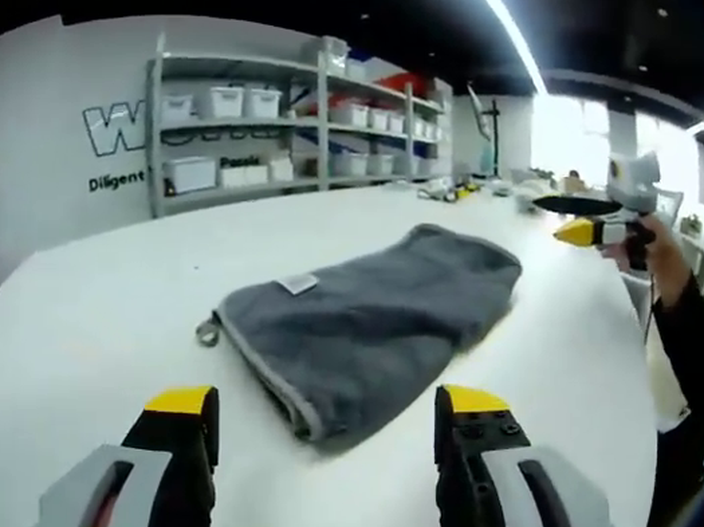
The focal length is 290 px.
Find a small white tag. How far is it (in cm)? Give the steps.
Pixel: (299, 284)
Edges: (283, 288), (319, 279)
Size in the image = √((319 - 283)² + (288 - 279)²) = 37 px
True size ≈ 3.5 cm
Depth = focal length · true size / size in the image = 290 · 3.5 / 37 = 27.4 cm
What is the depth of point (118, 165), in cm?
188.2
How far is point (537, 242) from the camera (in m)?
0.527
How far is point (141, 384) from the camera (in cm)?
18.0
